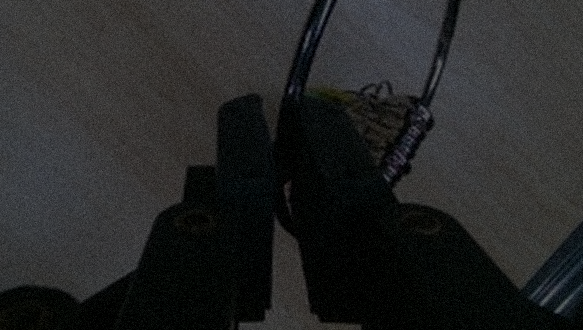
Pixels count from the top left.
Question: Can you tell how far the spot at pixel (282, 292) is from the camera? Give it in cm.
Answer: roughly 29.5 cm

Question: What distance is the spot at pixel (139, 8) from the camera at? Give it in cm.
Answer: roughly 24.5 cm

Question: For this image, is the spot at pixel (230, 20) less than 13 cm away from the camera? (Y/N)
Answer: N

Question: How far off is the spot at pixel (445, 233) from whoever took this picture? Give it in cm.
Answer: roughly 7.4 cm

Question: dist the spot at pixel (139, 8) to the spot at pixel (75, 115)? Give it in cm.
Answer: roughly 6.2 cm

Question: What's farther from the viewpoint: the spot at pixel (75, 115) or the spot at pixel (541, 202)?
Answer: the spot at pixel (541, 202)

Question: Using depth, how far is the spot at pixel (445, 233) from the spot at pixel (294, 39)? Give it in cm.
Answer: roughly 21.0 cm

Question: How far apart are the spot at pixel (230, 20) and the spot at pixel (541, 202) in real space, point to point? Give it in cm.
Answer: roughly 21.4 cm

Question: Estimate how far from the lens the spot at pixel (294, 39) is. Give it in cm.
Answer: roughly 26.9 cm

